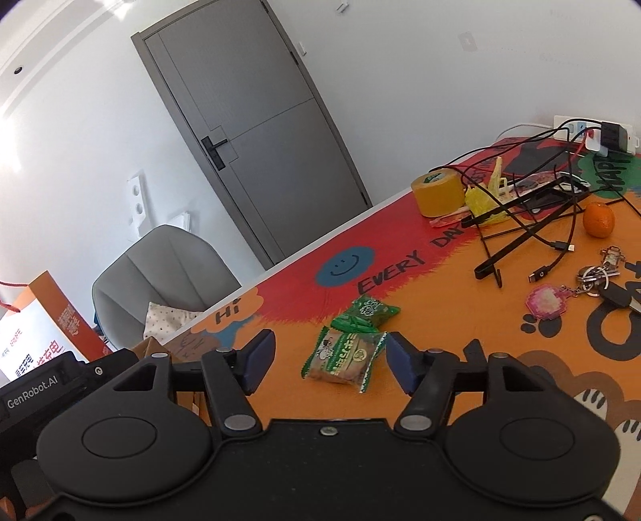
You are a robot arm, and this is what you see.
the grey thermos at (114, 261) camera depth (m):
No grey thermos visible
can see the table:
YES
